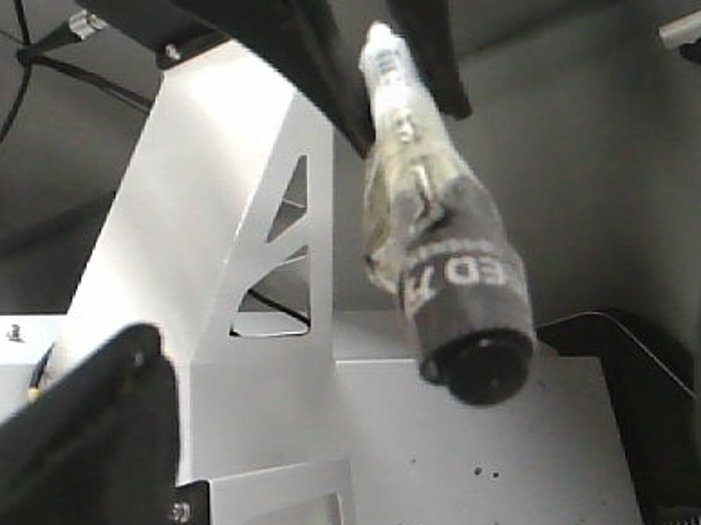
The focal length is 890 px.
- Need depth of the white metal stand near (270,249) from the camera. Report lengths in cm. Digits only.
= 52.3
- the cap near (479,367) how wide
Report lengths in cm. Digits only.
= 1.4
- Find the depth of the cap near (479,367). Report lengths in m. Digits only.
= 0.127
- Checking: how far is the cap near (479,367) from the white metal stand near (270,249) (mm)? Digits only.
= 410
